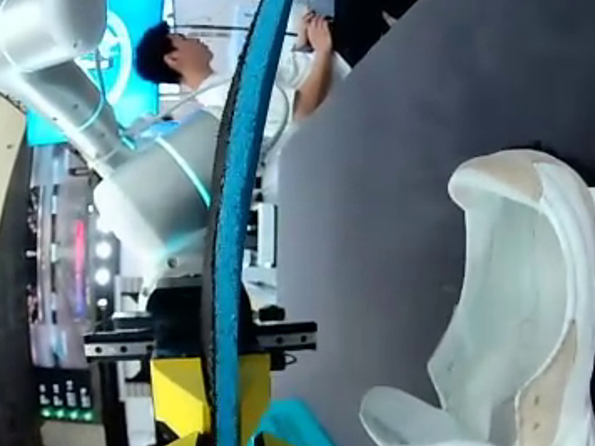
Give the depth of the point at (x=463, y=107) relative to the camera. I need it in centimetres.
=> ~32 centimetres
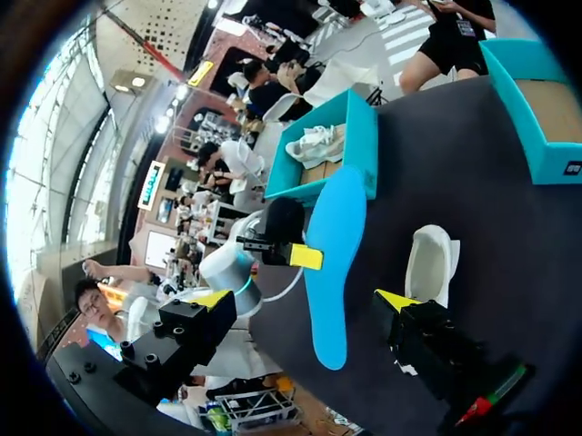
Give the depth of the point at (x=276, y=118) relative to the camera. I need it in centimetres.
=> ~166 centimetres
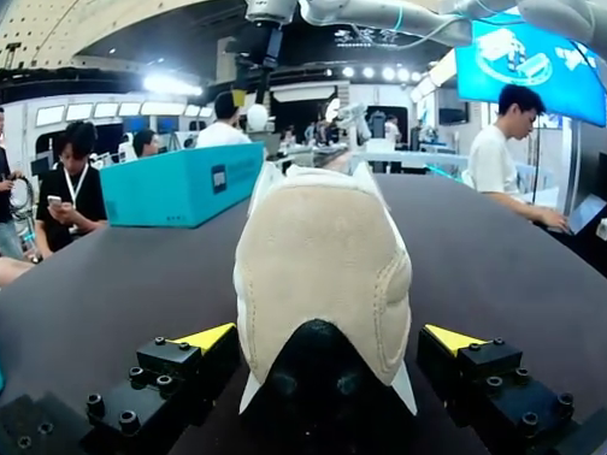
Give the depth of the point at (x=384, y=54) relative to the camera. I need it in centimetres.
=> ~506 centimetres
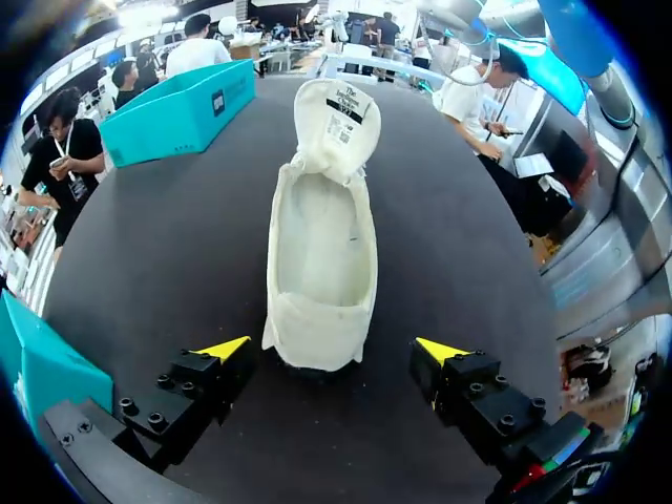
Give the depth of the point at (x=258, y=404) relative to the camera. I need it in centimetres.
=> ~16 centimetres
